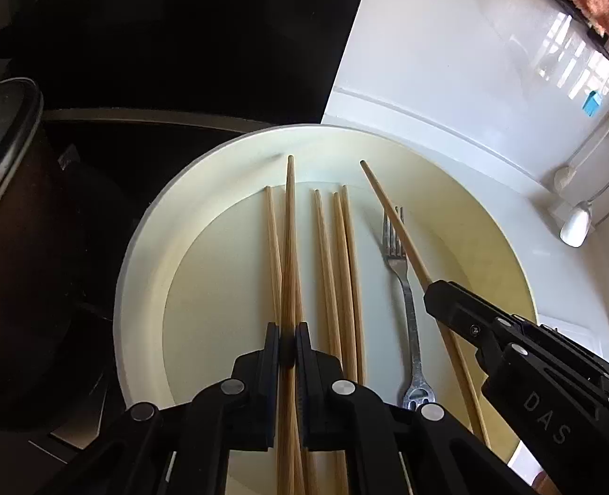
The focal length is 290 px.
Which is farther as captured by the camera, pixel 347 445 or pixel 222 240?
pixel 222 240

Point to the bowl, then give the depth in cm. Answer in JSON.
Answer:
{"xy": [136, 301], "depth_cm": 12.5}

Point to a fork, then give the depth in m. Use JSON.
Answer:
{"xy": [404, 283], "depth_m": 0.218}

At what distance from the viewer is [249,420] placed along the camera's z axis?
0.066 metres

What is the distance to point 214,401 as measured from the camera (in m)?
0.068

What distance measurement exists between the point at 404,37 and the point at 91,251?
38.2 centimetres

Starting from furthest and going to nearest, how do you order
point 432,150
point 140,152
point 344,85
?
point 432,150, point 344,85, point 140,152

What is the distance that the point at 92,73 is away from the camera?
232mm

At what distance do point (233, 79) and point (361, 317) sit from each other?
26.0 cm

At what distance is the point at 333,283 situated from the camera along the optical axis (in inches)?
7.90

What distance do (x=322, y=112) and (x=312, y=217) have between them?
0.454ft

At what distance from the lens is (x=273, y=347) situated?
9.9cm

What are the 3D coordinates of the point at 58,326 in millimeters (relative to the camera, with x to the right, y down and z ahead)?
(-120, 38, 100)

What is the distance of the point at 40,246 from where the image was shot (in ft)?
0.277

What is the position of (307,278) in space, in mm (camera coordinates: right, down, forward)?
(2, 22, 202)

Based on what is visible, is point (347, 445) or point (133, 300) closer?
point (347, 445)

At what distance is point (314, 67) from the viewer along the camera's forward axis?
247 mm

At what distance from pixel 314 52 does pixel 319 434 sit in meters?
0.290

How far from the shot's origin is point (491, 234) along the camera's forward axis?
0.214 metres
